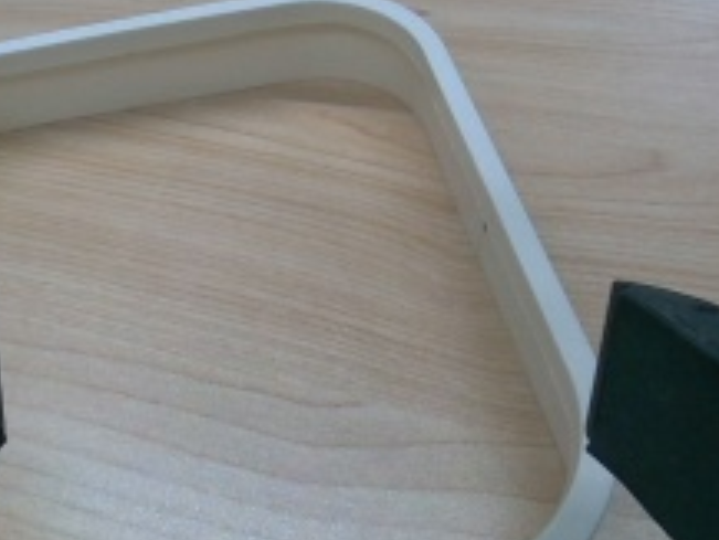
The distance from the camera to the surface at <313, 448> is 6.4 in.
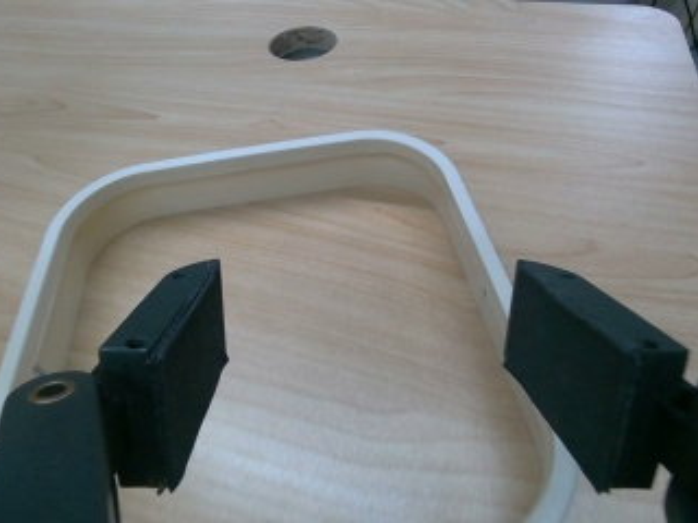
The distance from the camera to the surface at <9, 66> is 13.6 in.
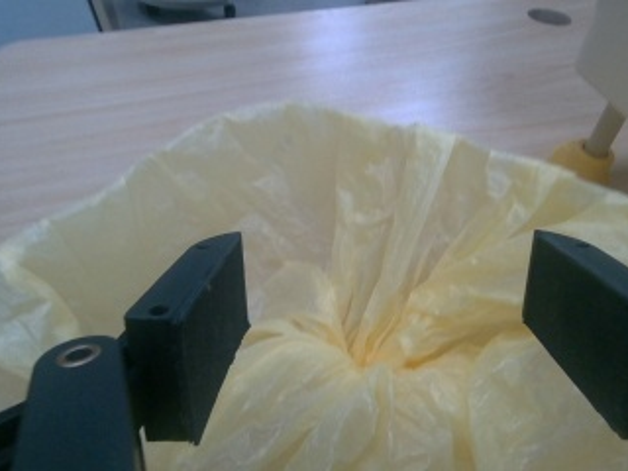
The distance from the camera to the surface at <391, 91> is 13.4 in.
